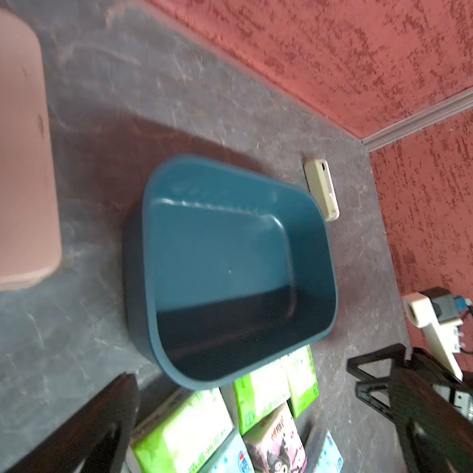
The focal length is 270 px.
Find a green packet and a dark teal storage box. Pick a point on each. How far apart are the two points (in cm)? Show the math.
Green packet: at (297, 362), depth ≈ 31.3 cm
Dark teal storage box: at (232, 296), depth ≈ 29.1 cm
Difference across the image ≈ 10.7 cm
Depth difference = 31.3 - 29.1 = 2.2 cm
Straight-line distance = √(difference across the image² + depth difference²) = √(10.7² + 2.2²) = 10.9 cm
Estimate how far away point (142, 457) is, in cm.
17.7
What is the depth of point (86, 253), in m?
0.201
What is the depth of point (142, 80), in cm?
26.6
